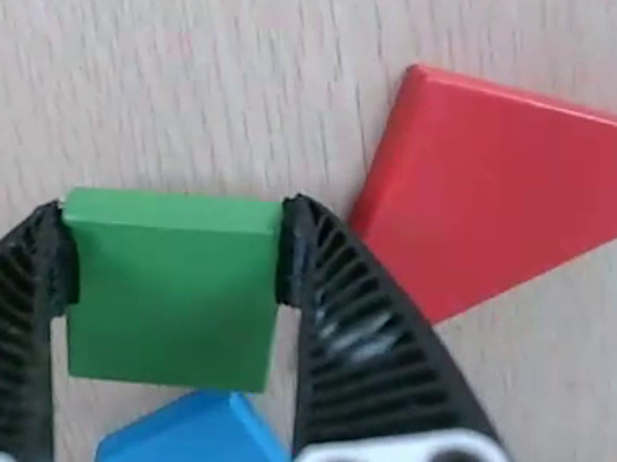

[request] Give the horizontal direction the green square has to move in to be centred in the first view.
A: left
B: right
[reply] B
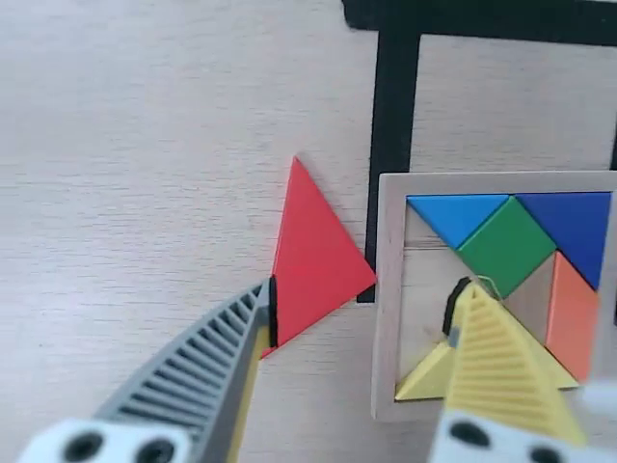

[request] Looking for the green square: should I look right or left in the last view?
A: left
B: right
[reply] B
